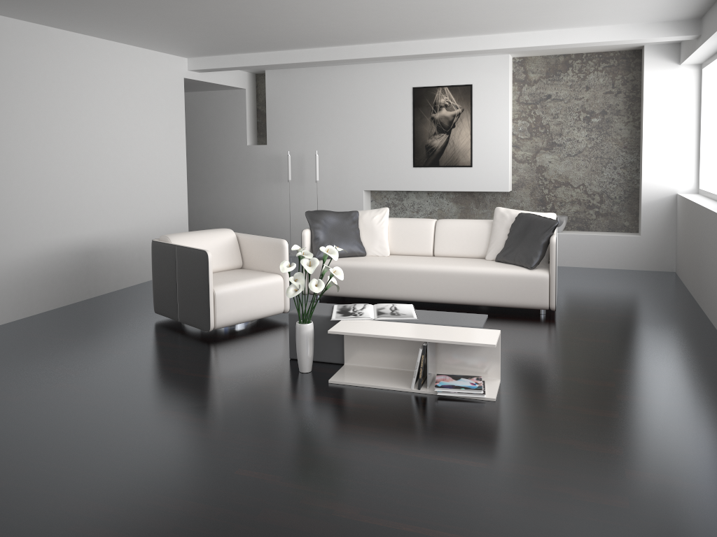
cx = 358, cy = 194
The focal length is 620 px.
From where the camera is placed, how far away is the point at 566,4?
4.83 meters

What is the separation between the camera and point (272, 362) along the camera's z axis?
4.02m

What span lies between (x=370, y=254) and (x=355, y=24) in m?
2.13

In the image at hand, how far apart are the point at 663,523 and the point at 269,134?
6933 mm

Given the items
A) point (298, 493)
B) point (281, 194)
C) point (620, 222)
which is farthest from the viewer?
point (281, 194)

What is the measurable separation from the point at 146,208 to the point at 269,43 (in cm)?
220

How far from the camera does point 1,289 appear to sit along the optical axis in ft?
16.4

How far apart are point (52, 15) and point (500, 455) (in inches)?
183

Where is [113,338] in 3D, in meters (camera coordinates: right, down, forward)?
(-1.83, 1.07, 4.59)

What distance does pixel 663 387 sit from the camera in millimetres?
3512

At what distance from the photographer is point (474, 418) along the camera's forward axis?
3.14m

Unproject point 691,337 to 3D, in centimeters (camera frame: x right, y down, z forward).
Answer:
(240, 103, 445)

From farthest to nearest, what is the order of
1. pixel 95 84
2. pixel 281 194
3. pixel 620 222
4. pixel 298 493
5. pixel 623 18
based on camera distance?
pixel 281 194, pixel 620 222, pixel 95 84, pixel 623 18, pixel 298 493

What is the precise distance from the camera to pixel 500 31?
5.90 m

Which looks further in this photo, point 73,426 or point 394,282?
point 394,282

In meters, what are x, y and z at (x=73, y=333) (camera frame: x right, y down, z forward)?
(-2.19, 1.07, 4.74)

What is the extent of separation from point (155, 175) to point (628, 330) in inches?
194

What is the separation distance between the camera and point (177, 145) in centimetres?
712

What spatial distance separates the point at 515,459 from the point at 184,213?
17.7 ft

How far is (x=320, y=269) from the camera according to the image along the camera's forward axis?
5.60 meters

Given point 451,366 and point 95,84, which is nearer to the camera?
point 451,366

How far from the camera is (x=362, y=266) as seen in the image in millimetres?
5475
